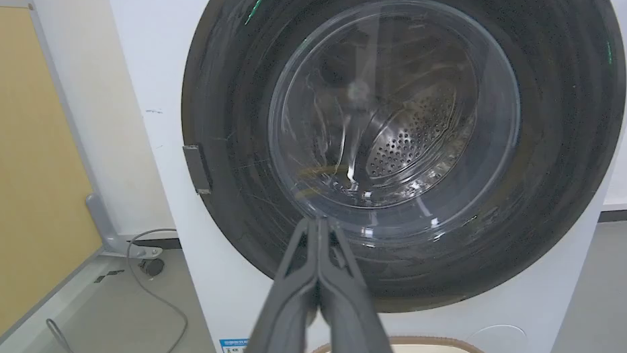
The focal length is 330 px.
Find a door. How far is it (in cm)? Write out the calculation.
Location: (570, 142)
Opposite edges: (185, 143), (616, 143)
Apparent size = 616 - 185 = 431 px
Real size ≈ 48.9 cm
Depth = focal length × real size / apparent size = 330 × 48.9 / 431 = 37.4 cm
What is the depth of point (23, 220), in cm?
78.7
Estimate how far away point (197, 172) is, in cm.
39.9
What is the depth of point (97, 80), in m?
0.895
